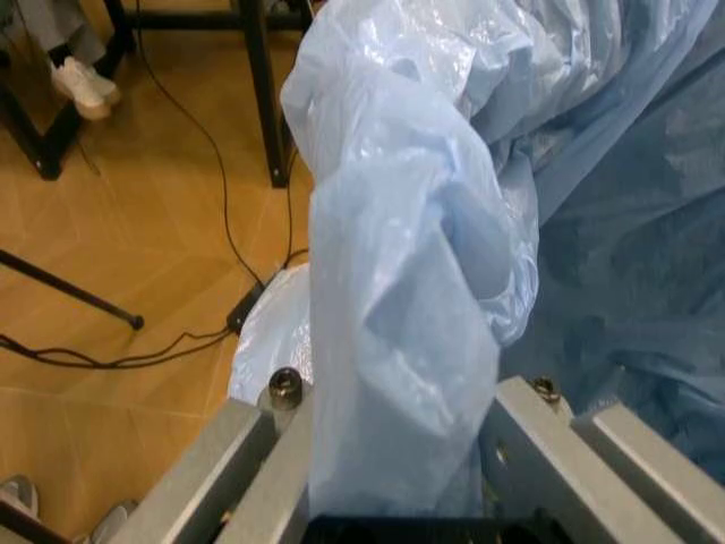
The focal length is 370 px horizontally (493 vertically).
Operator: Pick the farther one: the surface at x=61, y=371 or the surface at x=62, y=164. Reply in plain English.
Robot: Probably the surface at x=62, y=164.
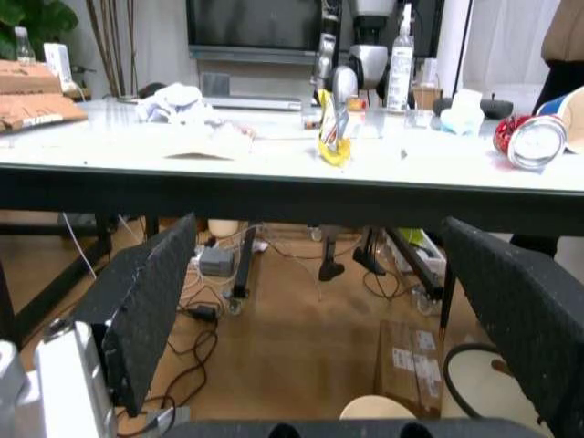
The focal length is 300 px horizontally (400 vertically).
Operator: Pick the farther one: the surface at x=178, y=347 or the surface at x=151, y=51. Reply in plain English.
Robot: Probably the surface at x=151, y=51.
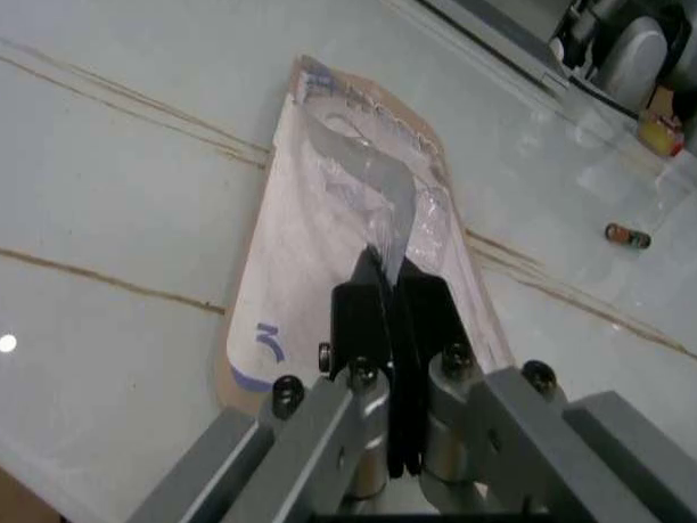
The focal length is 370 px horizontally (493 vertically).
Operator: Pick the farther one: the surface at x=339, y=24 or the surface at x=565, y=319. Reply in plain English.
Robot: Probably the surface at x=339, y=24.
